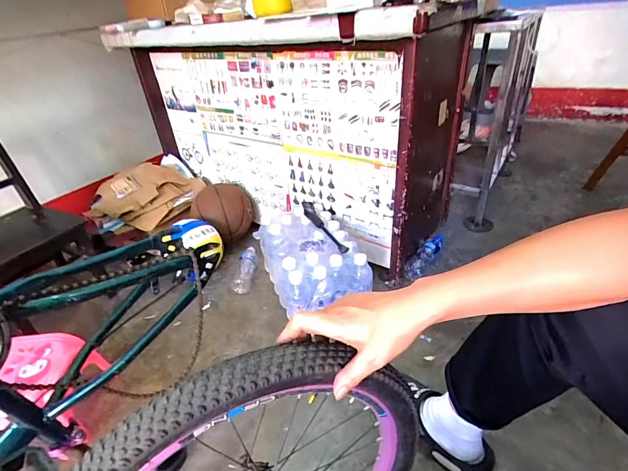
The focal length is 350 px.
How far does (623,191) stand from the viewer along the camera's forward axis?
5.004 feet

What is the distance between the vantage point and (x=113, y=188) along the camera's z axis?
52.80 inches

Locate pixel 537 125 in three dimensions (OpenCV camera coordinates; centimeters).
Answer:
(132.4, -65.2, 209.9)

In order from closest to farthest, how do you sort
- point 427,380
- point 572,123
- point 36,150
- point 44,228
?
point 427,380
point 44,228
point 36,150
point 572,123

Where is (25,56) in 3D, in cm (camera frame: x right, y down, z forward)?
(-103.1, -63.8, 119.1)

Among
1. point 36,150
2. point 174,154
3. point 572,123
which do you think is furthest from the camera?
point 572,123

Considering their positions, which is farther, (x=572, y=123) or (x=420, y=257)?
(x=572, y=123)

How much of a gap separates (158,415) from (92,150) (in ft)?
4.878

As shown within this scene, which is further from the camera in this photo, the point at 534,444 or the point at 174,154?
the point at 174,154

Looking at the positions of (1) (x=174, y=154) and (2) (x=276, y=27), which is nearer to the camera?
(2) (x=276, y=27)

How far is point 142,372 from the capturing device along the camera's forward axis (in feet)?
3.023

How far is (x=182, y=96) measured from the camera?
1.295 m

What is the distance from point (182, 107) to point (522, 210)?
141.6cm

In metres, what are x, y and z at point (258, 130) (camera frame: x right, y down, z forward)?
(-0.192, -0.362, 1.177)

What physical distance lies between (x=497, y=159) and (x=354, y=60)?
0.788 m

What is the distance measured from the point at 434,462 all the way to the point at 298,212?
753 mm

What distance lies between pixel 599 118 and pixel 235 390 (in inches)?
100.76

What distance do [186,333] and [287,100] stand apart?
0.761 m

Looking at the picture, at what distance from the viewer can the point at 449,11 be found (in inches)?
26.99

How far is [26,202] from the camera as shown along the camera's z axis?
1.075 meters

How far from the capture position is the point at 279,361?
1.164 ft

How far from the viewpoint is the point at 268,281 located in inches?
47.85

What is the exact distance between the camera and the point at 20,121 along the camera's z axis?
1.238 meters
